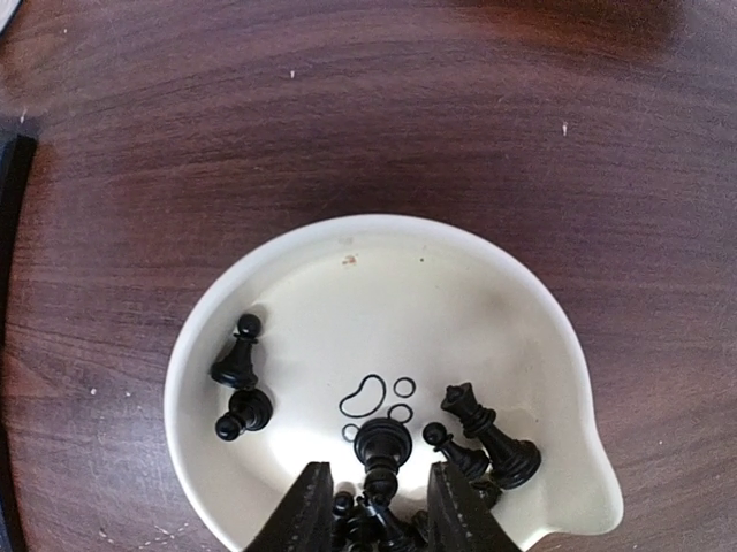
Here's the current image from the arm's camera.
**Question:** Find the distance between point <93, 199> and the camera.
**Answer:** Approximately 13.9 cm

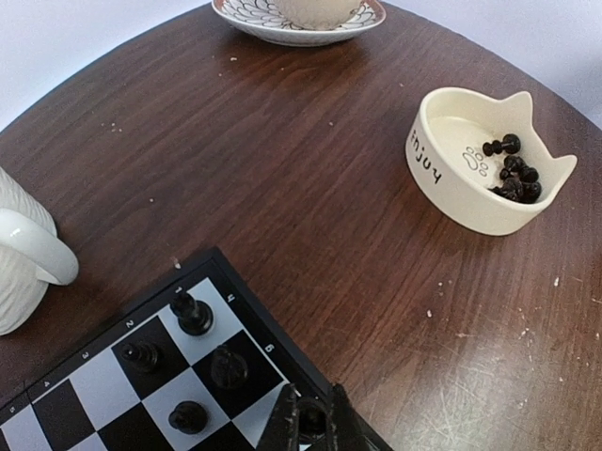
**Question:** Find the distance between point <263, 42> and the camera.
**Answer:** Approximately 30.7 cm

